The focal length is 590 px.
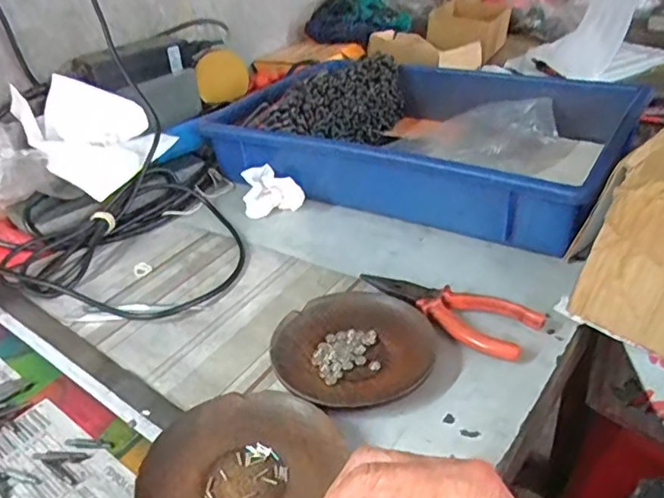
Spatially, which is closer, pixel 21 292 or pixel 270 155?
pixel 21 292

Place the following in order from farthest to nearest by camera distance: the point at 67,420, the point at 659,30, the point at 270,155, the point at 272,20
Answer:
the point at 659,30, the point at 272,20, the point at 270,155, the point at 67,420

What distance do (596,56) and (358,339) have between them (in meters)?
0.762

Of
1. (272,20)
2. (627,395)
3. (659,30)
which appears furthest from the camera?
(659,30)

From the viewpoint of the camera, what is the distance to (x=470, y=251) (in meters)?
0.526

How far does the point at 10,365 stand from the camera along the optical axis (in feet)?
1.460

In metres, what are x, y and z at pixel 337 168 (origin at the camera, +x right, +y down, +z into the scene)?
(0.005, -0.081, 0.591)

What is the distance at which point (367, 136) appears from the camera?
74.1 cm

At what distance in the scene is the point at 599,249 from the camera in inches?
16.66

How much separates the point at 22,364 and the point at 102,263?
0.138 m

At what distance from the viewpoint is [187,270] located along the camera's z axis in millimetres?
542

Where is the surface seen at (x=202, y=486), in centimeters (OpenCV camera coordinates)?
(-7.3, 13.4, 33.1)

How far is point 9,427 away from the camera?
39.0 cm

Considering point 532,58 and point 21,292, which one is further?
point 532,58

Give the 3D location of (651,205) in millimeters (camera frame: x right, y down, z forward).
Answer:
(214, -29, 393)

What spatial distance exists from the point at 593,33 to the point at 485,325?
0.664 meters

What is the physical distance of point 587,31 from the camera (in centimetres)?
89.8

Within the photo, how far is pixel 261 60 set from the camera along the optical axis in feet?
3.155

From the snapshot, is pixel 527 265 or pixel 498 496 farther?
pixel 527 265

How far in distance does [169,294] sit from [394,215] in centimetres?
23.1

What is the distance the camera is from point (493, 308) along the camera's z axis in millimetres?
443

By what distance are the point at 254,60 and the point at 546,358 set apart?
2.387 feet

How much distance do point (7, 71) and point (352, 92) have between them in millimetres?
388
